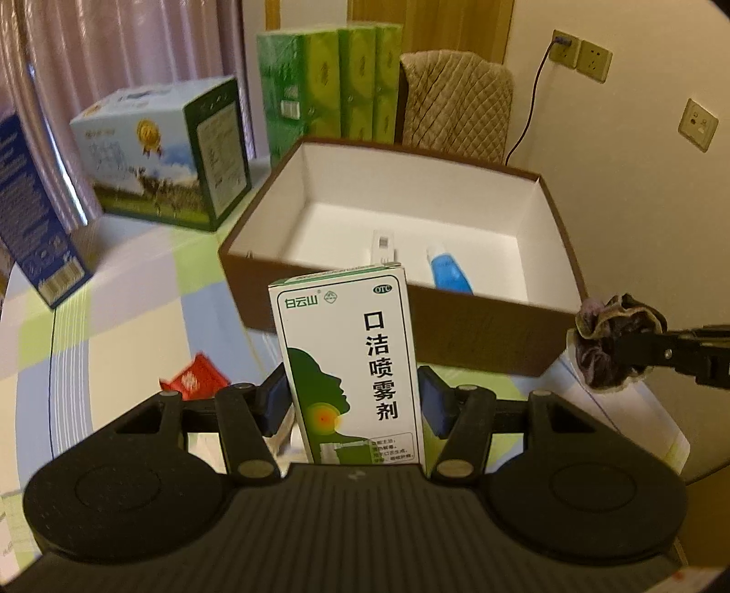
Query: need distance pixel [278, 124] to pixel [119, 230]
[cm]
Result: 31.9
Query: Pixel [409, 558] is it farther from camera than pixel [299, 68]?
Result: Nope.
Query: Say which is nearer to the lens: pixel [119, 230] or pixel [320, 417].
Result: pixel [320, 417]
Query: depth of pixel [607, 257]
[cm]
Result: 73.2
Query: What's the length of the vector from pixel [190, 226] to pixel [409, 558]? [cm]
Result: 51.4
